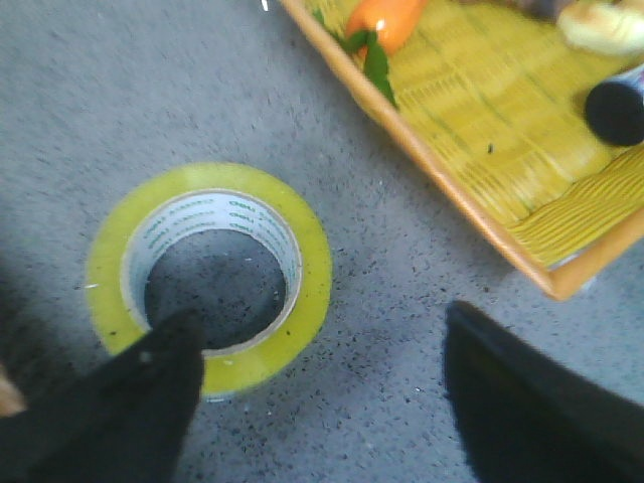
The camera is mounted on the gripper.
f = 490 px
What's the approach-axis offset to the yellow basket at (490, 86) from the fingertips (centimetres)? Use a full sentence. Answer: Moving straight along its axis, the tool tip reaches the level of the yellow basket at (490, 86) after 26cm.
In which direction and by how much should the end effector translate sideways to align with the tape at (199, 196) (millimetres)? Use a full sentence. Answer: For the fingers to line up with the tape at (199, 196), the hand should shift 59mm left.
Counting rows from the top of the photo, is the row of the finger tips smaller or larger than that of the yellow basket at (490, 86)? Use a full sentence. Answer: The row number is larger for the finger tips.
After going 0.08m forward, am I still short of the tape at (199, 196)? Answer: yes
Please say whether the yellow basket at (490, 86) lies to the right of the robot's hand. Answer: yes
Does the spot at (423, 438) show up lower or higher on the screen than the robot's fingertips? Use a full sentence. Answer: The spot at (423, 438) is lower in the image.
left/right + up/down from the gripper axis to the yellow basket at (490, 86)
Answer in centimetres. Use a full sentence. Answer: The alignment correction needed for the yellow basket at (490, 86) in the tool frame is 12cm right and 4cm up.
